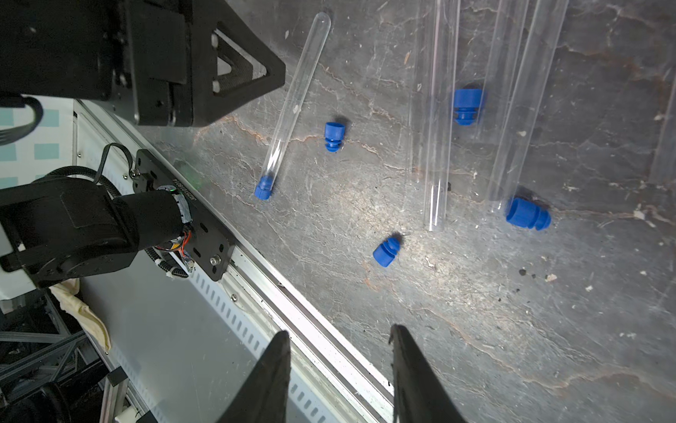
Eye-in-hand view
Seen from the camera, the point at (186, 288) lies further off than the point at (332, 287) by about 12.7 cm.
Seen from the camera, the point at (237, 0) lies further off than the point at (480, 270) by about 5.1 cm.
Seen from the camera, the point at (325, 71) lies further off than the point at (502, 250) by about 3.4 cm.
The point at (474, 260) is at a depth of 19.0 cm.
The actual distance between the point at (186, 288) and the point at (474, 260) is close to 38.3 cm.
As the crow flies, the point at (480, 270) to the point at (502, 250) is 2.0 cm.
Going straight from the point at (325, 71) to the point at (237, 0) covers 11.8 cm.
